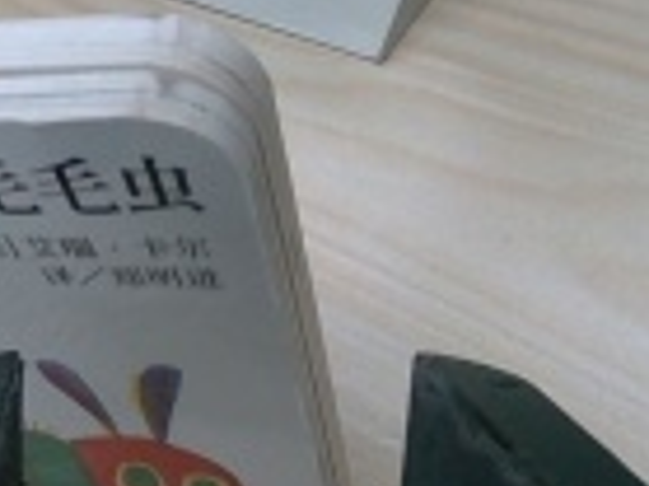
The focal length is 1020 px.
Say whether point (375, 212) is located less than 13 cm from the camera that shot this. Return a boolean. False
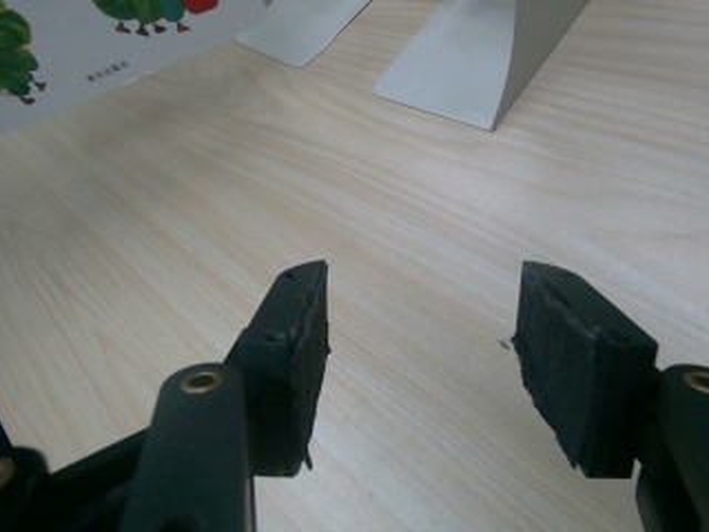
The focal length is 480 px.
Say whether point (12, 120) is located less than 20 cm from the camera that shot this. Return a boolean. False
